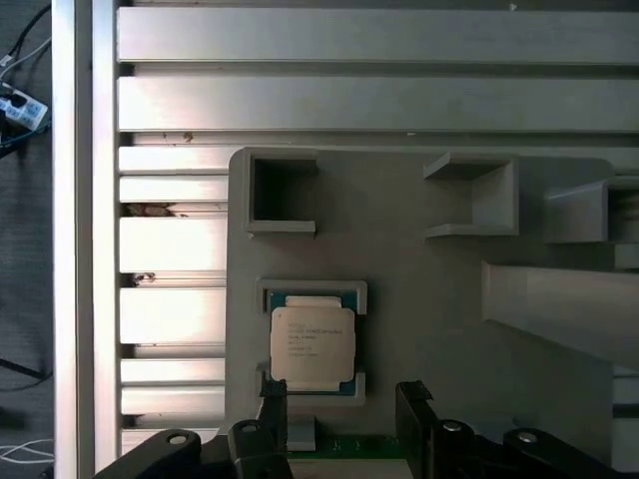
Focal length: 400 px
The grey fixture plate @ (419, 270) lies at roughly 22 cm from the camera.
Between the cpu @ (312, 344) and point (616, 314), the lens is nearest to point (616, 314).
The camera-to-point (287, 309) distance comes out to 20 cm.
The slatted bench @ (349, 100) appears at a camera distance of 22 cm.
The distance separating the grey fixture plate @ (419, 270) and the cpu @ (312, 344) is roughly 7 cm.
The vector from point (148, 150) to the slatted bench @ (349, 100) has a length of 12 cm.
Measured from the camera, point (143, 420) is 22 cm away.
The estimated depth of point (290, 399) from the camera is 20 cm.
